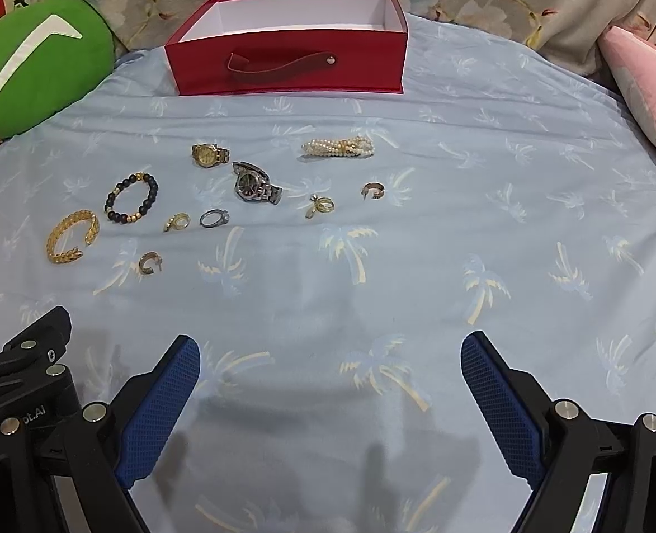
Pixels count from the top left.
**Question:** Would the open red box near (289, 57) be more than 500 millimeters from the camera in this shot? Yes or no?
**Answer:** No

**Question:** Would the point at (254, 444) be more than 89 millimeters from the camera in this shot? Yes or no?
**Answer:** Yes

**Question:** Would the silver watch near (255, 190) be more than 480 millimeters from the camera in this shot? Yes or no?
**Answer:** No

